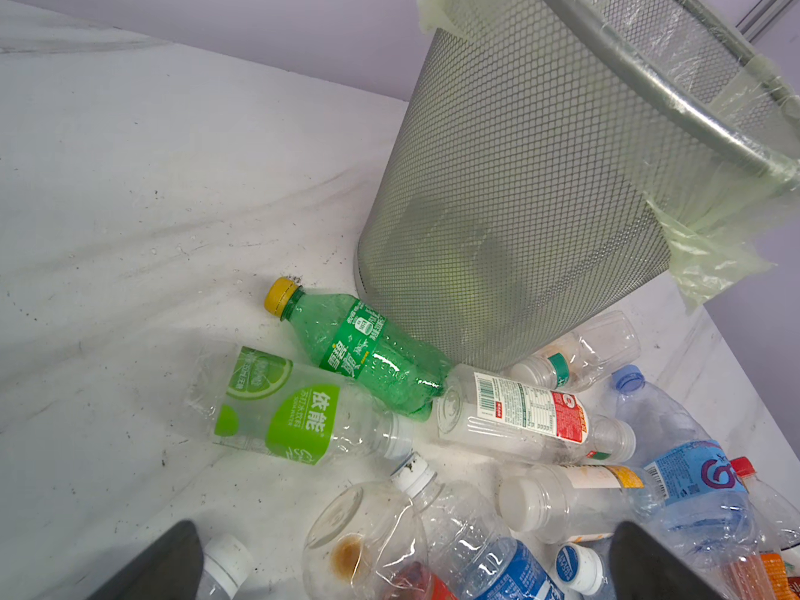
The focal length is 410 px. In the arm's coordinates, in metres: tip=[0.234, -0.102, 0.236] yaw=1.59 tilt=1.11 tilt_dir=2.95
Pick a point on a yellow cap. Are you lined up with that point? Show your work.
Yellow cap: pixel (285, 286)
Spot straight below the gripper: (268, 595)
Gap right in the picture ≈ -0.028 m (as if seen from straight overhead; perspective puts the point's pixel right of the landing spot)
Gap up in the picture ≈ 0.195 m
Picture right, in the arm's axes = (cos(yaw), sin(yaw)) = (cos(1.59), sin(1.59)) = (-0.019, 1.000)
Picture up, in the arm's axes = (-sin(yaw), cos(yaw)) = (-1.000, -0.019)
Move = gap right × picture right + gap up × picture up = -0.028 × (-0.019, 1.000) + 0.195 × (-1.000, -0.019) = (-0.194, -0.032) m
New position = tip + move = (0.234, -0.102) + (-0.194, -0.032) = (0.040, -0.134) m
Distance to move = √((-0.194)² + (-0.032)²) = 0.197 m
Lined up (within 0.02 m)? 0.197 ≥ 0.02, so no
